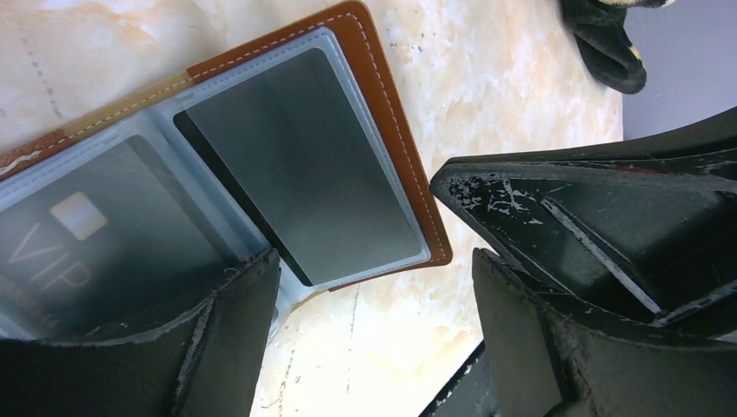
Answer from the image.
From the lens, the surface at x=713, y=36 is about 42 cm away.
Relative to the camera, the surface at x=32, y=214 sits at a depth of 10 cm.
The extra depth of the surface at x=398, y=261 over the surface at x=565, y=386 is 8 cm.
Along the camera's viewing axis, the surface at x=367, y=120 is 11 cm out.
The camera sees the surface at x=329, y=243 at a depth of 15 cm.
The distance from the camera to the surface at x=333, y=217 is 14 cm.
